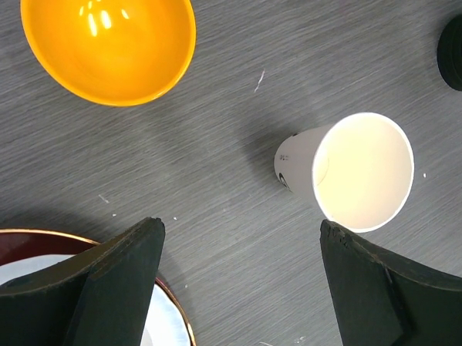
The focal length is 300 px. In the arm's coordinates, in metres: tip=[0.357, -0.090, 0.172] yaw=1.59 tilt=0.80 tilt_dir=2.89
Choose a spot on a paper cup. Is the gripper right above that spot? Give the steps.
Paper cup: at (350, 167)
Going straight down, the gripper lands at: (200, 186)
Error right in the picture ≈ 0.133 m
Error up in the picture ≈ 0.019 m
Picture right, in the arm's axes = (cos(yaw), sin(yaw)) = (cos(1.59), sin(1.59)) = (-0.019, 1.000)
Picture up, in the arm's axes = (-sin(yaw), cos(yaw)) = (-1.000, -0.019)
Move = error right * picture right + error up * picture up = 0.133 * (-0.019, 1.000) + 0.019 * (-1.000, -0.019) = (-0.022, 0.133) m
Target = tip + move = (0.357, -0.090) + (-0.022, 0.133) = (0.335, 0.043) m
Length of the move = sqrt((-0.022)^2 + 0.133^2) = 0.135 m
Lined up (within 0.02 m)? 0.135 >= 0.02, so no
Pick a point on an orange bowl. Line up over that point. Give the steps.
Orange bowl: at (119, 53)
Going straight down, the gripper lands at: (200, 186)
Error right in the picture ≈ -0.068 m
Error up in the picture ≈ 0.115 m
Picture right, in the arm's axes = (cos(yaw), sin(yaw)) = (cos(1.59), sin(1.59)) = (-0.019, 1.000)
Picture up, in the arm's axes = (-sin(yaw), cos(yaw)) = (-1.000, -0.019)
Move = error right * picture right + error up * picture up = -0.068 * (-0.019, 1.000) + 0.115 * (-1.000, -0.019) = (-0.114, -0.070) m
Target = tip + move = (0.357, -0.090) + (-0.114, -0.070) = (0.243, -0.160) m
Length of the move = sqrt((-0.114)^2 + (-0.070)^2) = 0.134 m
Lined up before moving (within 0.02 m)? 0.134 >= 0.02, so no
